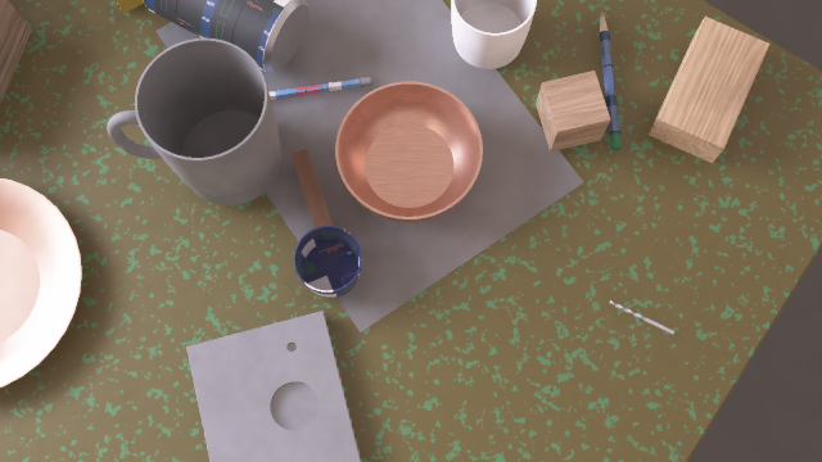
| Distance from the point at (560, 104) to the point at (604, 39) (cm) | 9.4 |
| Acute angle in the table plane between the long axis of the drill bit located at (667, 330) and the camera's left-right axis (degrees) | 27 |
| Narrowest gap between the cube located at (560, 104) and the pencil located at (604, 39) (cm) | 0.7 |
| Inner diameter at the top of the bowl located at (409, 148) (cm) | 10.9 |
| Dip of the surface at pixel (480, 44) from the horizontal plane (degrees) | 88 |
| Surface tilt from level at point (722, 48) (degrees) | 0 |
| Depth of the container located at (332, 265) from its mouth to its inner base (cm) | 3.0 |
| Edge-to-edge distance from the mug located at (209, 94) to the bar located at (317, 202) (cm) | 0.8 |
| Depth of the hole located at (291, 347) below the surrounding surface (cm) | 0.4 |
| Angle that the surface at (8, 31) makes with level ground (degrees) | 90 |
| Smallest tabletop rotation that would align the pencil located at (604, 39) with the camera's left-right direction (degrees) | 88 |
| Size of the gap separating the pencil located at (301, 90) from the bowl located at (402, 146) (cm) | 3.0 |
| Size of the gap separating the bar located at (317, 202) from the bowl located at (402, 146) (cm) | 1.9 |
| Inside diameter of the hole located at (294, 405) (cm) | 3.6 |
